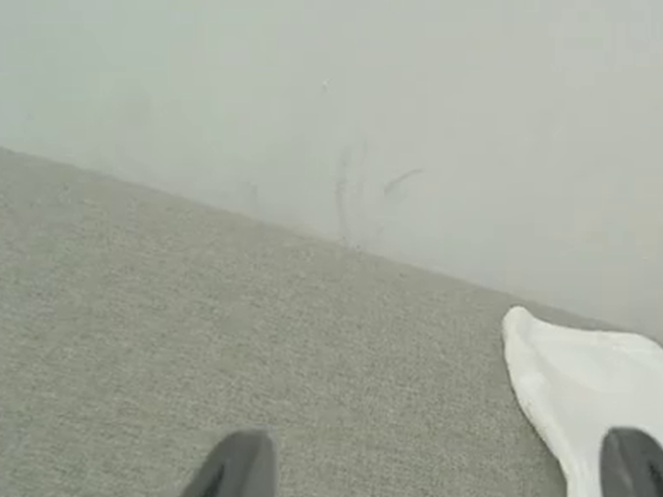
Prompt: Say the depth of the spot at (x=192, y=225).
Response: It's 0.429 m away.

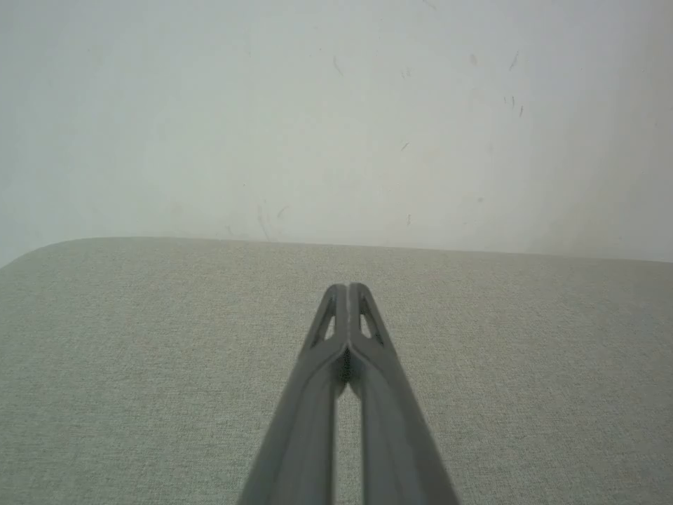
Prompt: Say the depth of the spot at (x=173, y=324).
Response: It's 0.305 m away.

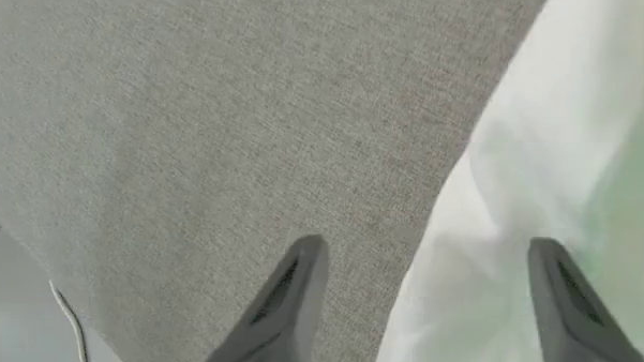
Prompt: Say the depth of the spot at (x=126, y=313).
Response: It's 0.229 m away.

